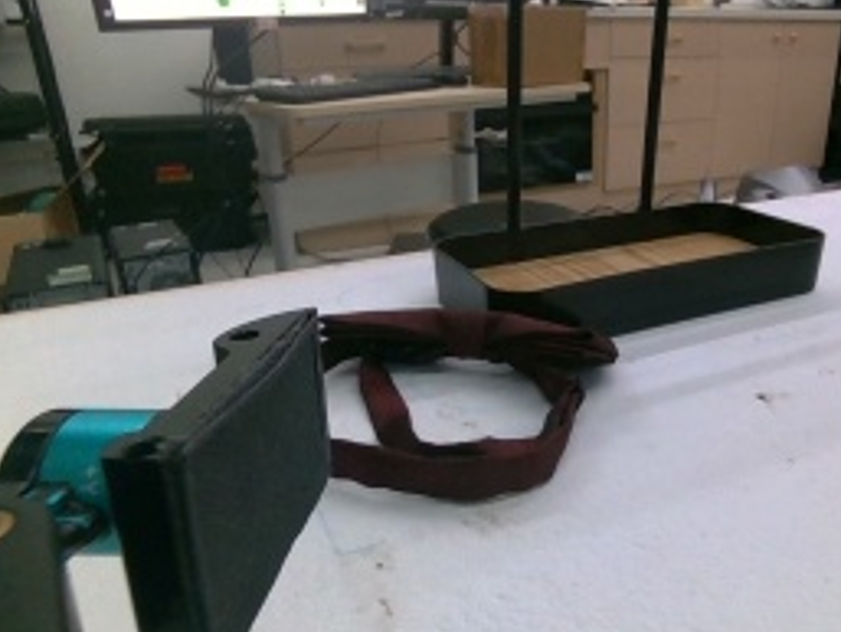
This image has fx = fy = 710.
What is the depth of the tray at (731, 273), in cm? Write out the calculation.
Real size ≈ 20.2 cm
Edge pixels: (439, 297), (822, 246)
Apparent size = √((822 - 439)² + (297 - 246)²) = 386 px
Depth = focal length · real size / apparent size = 710 · 20.2 / 386 = 37.2 cm
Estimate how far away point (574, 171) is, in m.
2.812
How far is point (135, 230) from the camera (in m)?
1.708
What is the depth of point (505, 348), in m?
0.288
